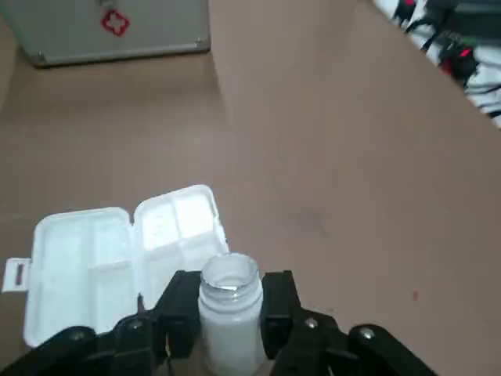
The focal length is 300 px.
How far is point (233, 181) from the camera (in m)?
0.324
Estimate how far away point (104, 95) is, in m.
0.391
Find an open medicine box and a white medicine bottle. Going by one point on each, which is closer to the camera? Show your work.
Open medicine box: at (118, 251), depth ≈ 25.9 cm
White medicine bottle: at (229, 312), depth ≈ 11.5 cm
Comparison: 11.5 < 25.9
Answer: white medicine bottle
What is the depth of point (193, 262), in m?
0.252
